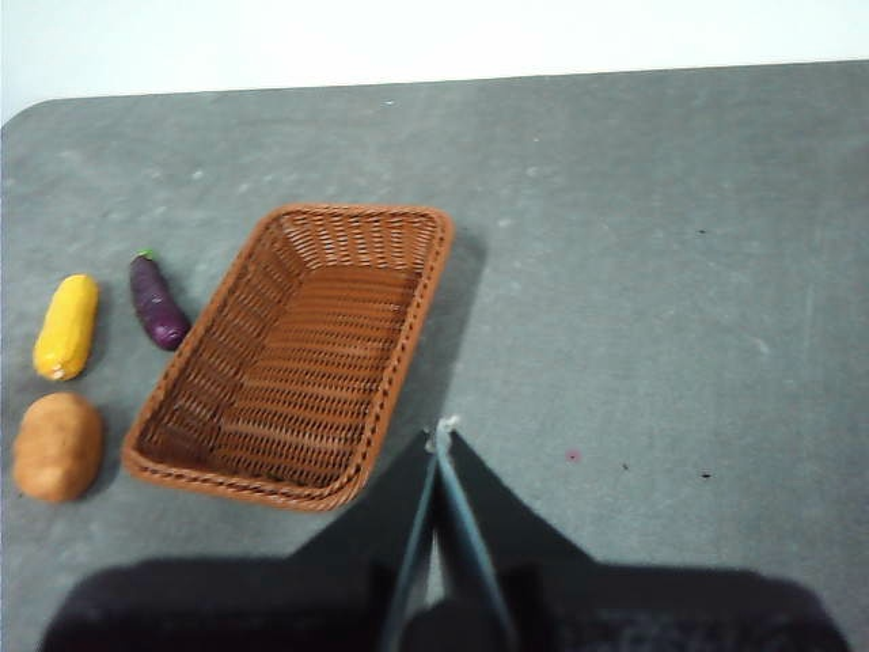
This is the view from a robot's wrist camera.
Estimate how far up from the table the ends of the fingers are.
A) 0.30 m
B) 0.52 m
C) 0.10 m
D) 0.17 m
A
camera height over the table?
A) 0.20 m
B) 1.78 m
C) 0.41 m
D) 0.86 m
C
